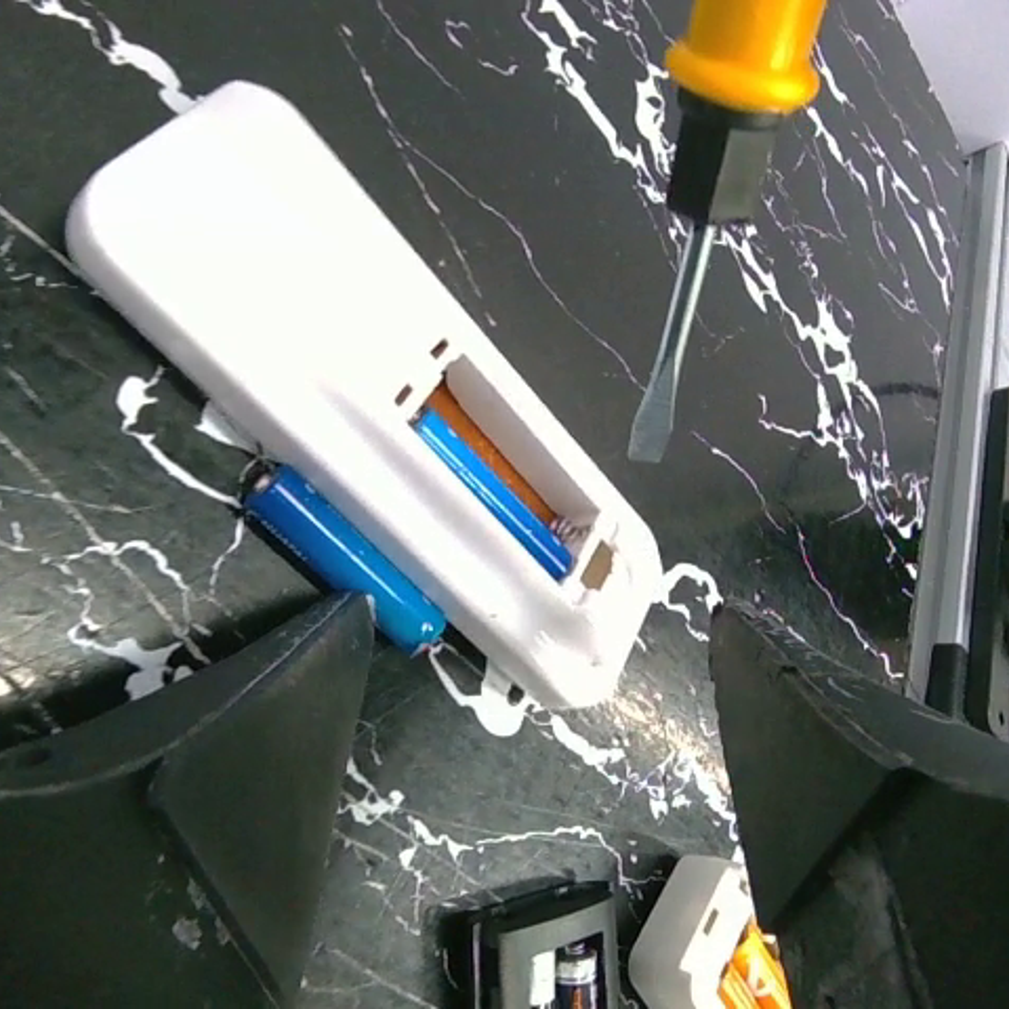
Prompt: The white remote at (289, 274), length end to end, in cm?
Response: 12.9 centimeters, roughly.

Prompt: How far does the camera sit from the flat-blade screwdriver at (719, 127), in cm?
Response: Looks like 10.1 centimeters.

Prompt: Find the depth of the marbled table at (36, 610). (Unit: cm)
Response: Approximately 11.9 centimeters.

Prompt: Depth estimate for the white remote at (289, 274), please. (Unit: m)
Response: Its depth is about 0.135 meters.

